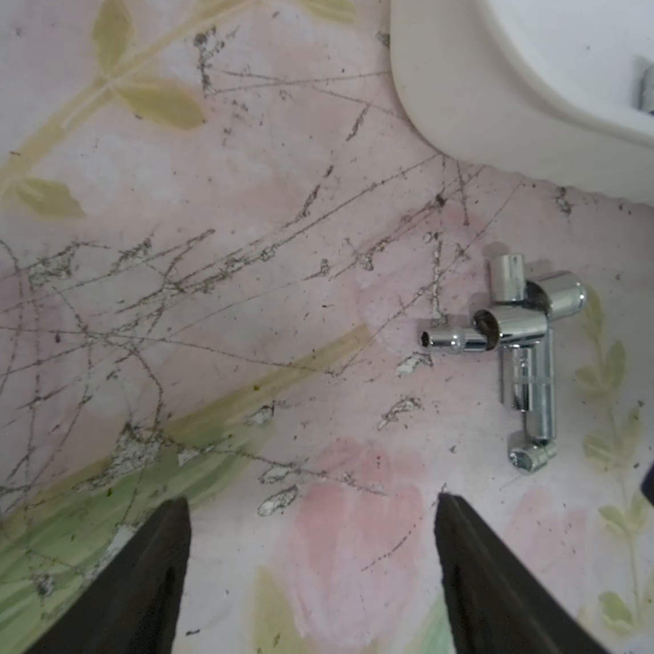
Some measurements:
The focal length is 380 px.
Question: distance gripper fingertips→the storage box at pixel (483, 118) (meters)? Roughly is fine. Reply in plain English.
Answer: From the end effector fingertips to the storage box at pixel (483, 118) it is 0.13 metres.

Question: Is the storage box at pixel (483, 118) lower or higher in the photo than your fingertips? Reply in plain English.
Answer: The storage box at pixel (483, 118) is higher in the photo.

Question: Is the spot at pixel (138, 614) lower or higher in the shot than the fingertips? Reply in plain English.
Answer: The spot at pixel (138, 614) is lower in the shot.

